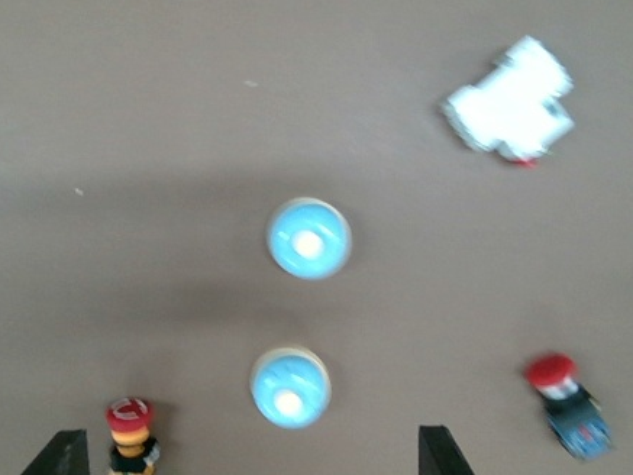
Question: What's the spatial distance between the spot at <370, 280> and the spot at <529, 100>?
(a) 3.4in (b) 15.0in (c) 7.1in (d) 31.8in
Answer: (c)

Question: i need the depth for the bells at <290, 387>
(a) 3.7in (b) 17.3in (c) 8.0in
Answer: (b)

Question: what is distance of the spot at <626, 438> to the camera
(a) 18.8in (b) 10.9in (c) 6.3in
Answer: (a)

